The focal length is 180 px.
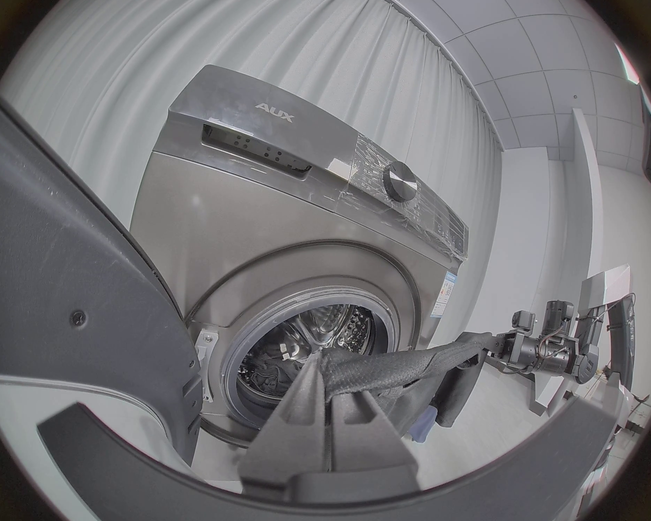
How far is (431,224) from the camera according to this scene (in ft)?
0.94

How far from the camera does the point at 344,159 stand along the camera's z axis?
0.20 m

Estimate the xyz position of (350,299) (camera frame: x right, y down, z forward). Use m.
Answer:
(0.036, 0.056, 0.256)

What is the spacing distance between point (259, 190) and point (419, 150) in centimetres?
117.0

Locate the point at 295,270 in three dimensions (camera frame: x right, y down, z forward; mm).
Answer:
(-37, 13, 222)

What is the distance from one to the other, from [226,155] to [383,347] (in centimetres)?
40.3

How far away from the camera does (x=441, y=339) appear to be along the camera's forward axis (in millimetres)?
1665

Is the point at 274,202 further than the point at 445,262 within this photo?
No

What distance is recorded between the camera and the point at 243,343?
20.5 cm

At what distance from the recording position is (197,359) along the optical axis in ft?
0.47

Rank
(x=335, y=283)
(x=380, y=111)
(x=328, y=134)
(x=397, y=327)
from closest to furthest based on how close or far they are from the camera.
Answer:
1. (x=328, y=134)
2. (x=335, y=283)
3. (x=397, y=327)
4. (x=380, y=111)

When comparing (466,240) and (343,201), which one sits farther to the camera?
(466,240)

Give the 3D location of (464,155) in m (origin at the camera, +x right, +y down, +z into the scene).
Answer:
(1.197, -0.900, 1.187)

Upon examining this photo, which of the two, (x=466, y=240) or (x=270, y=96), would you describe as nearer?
(x=270, y=96)

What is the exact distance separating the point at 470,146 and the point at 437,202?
1.74m

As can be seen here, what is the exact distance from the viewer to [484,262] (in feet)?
5.80

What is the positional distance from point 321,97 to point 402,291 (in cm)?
89.4

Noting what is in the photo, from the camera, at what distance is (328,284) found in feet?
0.81

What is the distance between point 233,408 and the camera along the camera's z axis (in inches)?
8.60

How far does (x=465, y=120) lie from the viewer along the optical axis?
3.786 ft

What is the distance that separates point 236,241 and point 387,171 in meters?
0.21

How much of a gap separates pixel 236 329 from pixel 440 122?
1659 millimetres

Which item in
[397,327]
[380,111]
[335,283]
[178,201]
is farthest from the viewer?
[380,111]
